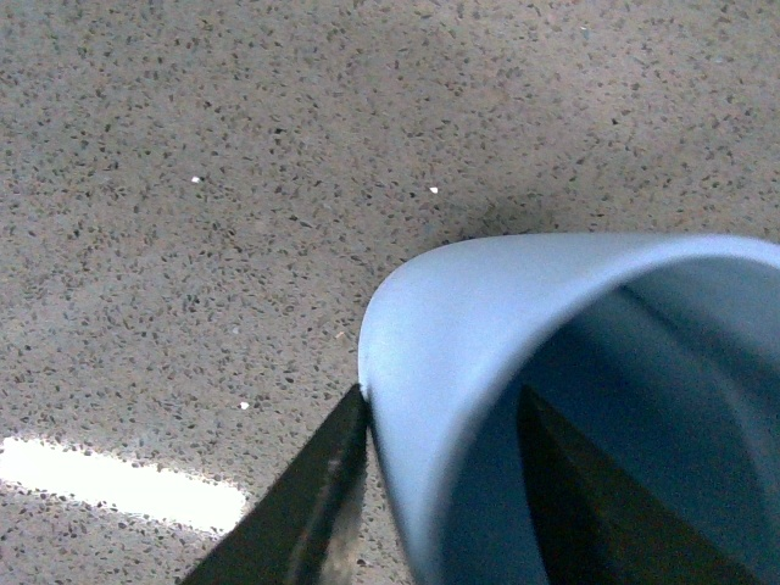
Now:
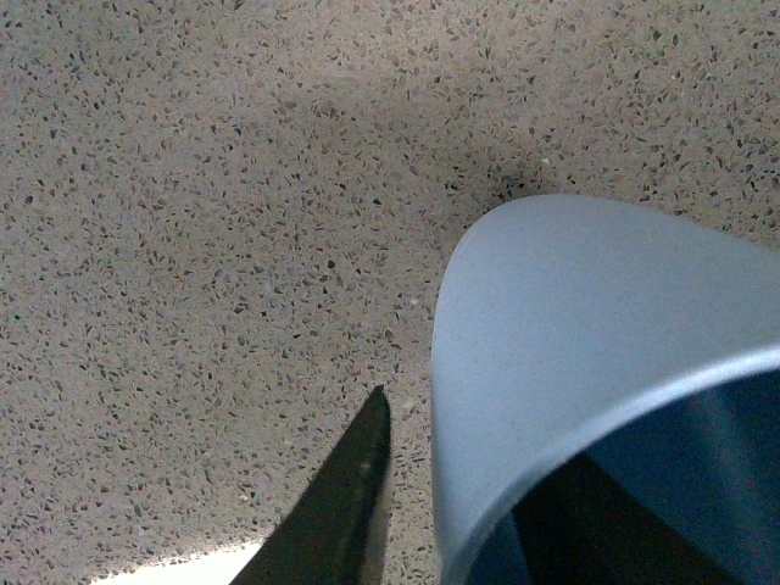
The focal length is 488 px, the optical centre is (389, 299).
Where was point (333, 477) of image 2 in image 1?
on the gripper
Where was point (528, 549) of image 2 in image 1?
on the gripper
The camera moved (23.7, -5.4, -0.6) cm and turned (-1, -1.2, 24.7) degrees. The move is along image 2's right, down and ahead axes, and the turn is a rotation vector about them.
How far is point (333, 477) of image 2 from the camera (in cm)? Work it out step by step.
Same point in image 1: it moves with the camera, so can't triangulate
Depth ~ 7.2 cm
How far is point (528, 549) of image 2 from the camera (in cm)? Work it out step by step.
Same point in image 1: it moves with the camera, so can't triangulate
Depth ~ 8.3 cm
